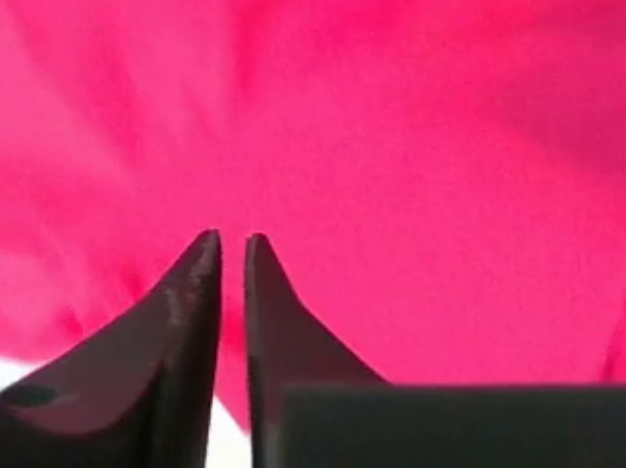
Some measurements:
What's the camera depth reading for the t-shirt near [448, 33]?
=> 0.187 m.
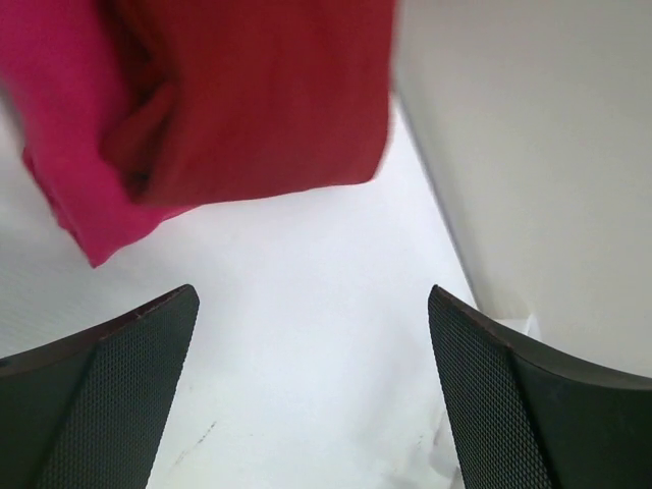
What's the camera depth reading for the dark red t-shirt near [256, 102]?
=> 0.238 m.
